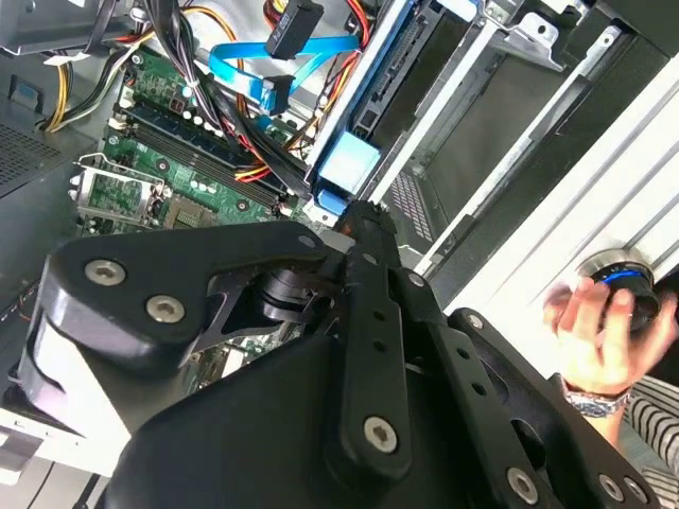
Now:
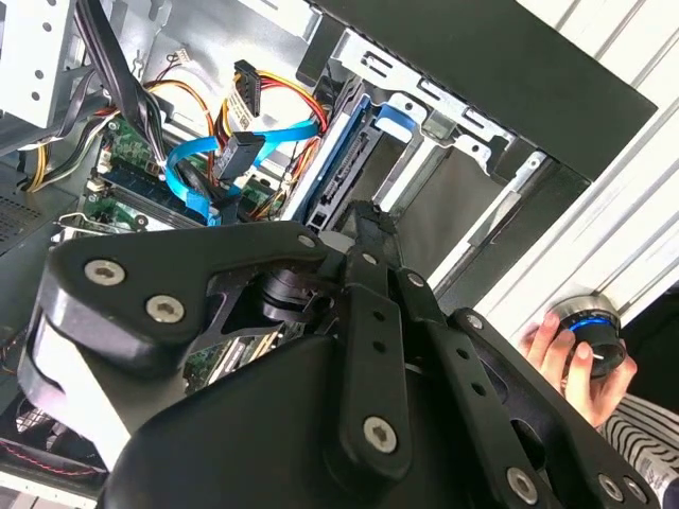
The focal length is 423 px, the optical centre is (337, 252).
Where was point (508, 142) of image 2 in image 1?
[581, 16]
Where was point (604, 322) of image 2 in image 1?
[637, 275]
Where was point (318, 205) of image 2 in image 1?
[369, 102]
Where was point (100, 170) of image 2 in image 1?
[123, 105]
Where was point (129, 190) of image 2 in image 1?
[154, 125]
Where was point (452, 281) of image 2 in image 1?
[510, 182]
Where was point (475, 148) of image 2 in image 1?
[542, 30]
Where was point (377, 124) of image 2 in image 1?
[438, 2]
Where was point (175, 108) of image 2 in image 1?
[200, 43]
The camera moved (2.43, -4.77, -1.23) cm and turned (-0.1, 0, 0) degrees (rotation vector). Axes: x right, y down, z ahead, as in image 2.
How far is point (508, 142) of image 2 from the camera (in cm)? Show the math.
Same point in image 1: (581, 16)
Lens distortion: small
With the camera's turn undone = (581, 16) rotated by (0.1, 0, 0) degrees = (581, 15)
Parallax in y = 15 - 142 = -127 px
Pixels from centre = 15 - 252 = -237 px
Depth = (focal length * move down - pixels from centre * move ahead) / parallax = (423 * (-4.77) - (-237) * (-1.23)) / (-127) = (-2017.71 - 291.51) / (-127) = -2309.22 / (-127) = 18.2 cm
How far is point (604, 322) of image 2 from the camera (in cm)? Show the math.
Same point in image 1: (637, 275)
Lens distortion: small
With the camera's turn undone = (637, 275) rotated by (0.1, 0, 0) degrees = (637, 274)
Parallax in y = 274 - 322 = -48 px
Pixels from centre = 274 - 252 = 22 px
Depth = (focal length * move down - pixels from centre * move ahead) / parallax = (423 * (-4.77) - 22 * (-1.23)) / (-48) = (-2017.71 - (-27.06)) / (-48) = -1990.65 / (-48) = 41.5 cm
